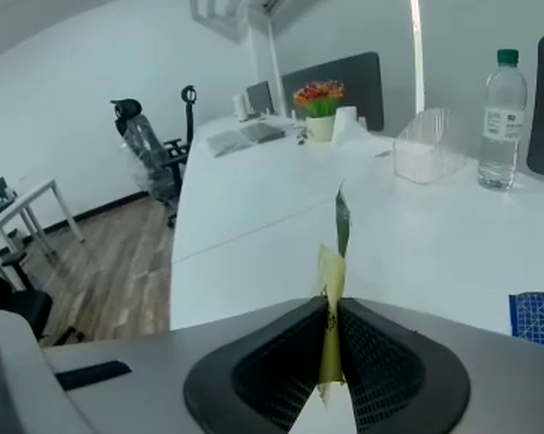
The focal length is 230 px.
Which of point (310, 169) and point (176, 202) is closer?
point (310, 169)

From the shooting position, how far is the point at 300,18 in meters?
1.26

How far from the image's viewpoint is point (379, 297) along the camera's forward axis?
0.630 ft

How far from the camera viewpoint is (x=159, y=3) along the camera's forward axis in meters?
2.00

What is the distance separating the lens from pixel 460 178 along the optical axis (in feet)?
1.00

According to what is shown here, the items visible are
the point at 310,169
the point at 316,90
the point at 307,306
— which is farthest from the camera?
the point at 316,90

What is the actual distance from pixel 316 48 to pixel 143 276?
1.97 meters

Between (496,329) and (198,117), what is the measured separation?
3.14m

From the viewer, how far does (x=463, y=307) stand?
14.9cm

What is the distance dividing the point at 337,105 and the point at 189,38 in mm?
2713

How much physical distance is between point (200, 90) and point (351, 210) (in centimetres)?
292.6

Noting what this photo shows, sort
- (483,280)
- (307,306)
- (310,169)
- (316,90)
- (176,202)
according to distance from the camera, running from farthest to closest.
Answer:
(176,202)
(316,90)
(310,169)
(483,280)
(307,306)

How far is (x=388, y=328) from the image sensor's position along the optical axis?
72 mm

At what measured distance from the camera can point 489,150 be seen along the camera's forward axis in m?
0.23

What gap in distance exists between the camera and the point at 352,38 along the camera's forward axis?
87.2 centimetres

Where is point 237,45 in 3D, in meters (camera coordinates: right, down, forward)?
(-0.545, -2.114, 2.450)

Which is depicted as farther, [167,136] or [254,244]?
[167,136]

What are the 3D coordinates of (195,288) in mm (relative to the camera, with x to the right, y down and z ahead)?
(-93, 86, 278)

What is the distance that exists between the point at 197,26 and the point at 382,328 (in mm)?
3322

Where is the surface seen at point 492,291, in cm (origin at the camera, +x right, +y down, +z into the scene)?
(19.5, 7.8, 14.5)

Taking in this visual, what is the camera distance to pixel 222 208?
1.447 ft

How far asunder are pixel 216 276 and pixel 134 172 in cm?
171.3

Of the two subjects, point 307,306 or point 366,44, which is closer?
point 307,306
